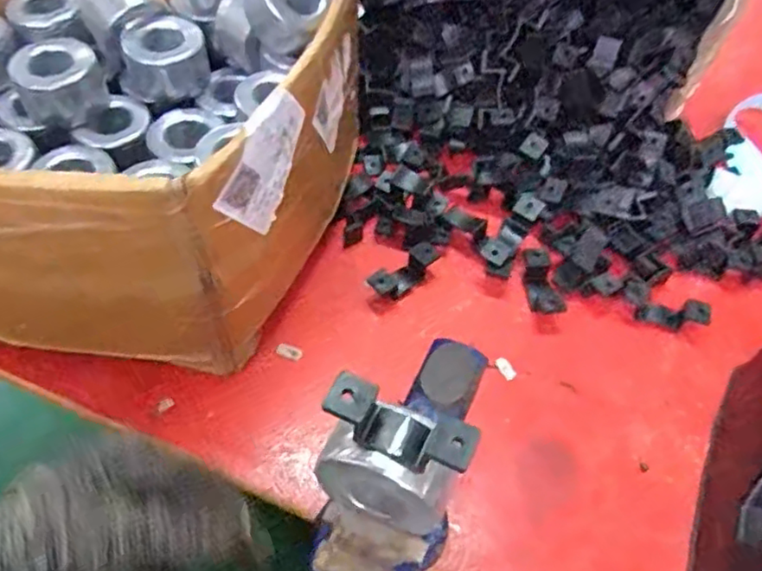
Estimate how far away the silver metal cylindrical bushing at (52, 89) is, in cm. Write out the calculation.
Edge pixels: (10, 80), (106, 80)
Physical span ≈ 7.4 cm
Span in the image = 106 − 10 = 96 px
Focal length ≈ 620 px
Depth = focal length × physical span ÷ span in the image = 620 × 7.4 ÷ 96 = 47.8 cm
